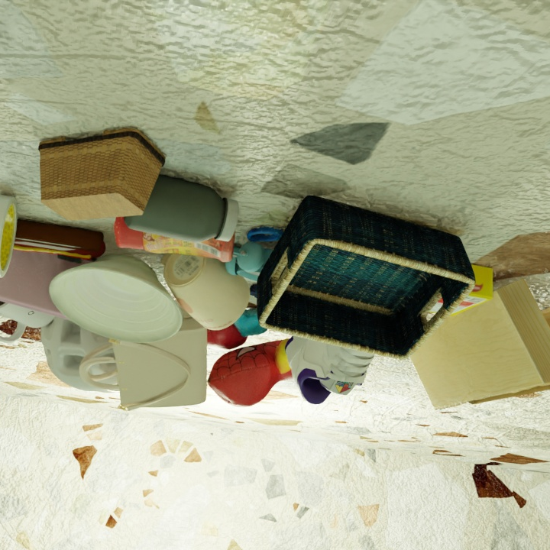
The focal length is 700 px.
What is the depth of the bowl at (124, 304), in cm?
91.9
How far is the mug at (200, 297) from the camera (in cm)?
91.0
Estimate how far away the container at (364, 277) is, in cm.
74.9
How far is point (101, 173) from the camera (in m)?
0.628
